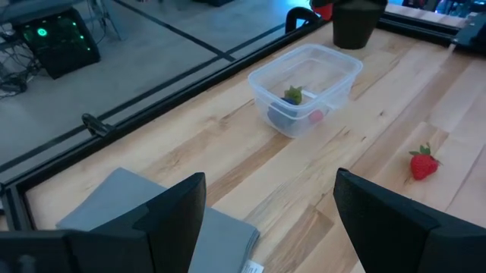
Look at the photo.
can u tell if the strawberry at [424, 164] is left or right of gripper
right
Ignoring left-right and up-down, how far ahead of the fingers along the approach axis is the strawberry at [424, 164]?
20.8cm
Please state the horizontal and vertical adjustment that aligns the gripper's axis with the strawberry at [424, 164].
right by 23.5cm; down by 9.2cm
